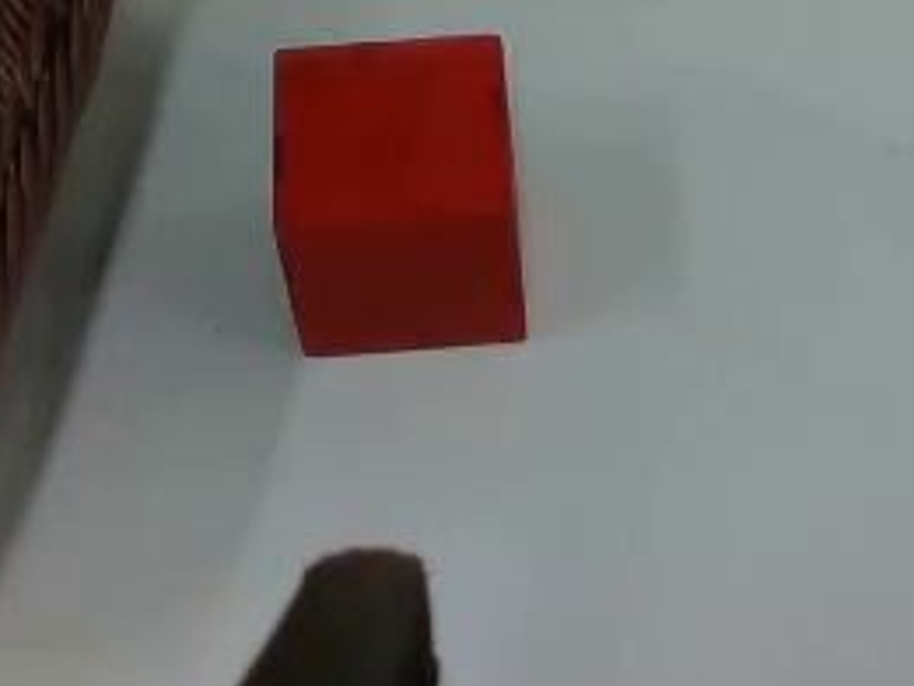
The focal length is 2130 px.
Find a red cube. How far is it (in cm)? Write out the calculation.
Position in the image: (397, 190)
Edge pixels: (384, 44), (406, 347)
Apparent size = √((406 − 384)² + (347 − 44)²) = 304 px
Physical size ≈ 6.6 cm
Depth = focal length × physical size ÷ apparent size = 2130 × 6.6 ÷ 304 = 46.2 cm
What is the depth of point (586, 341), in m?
0.466
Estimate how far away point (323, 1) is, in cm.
53.6
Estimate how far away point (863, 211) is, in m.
0.484
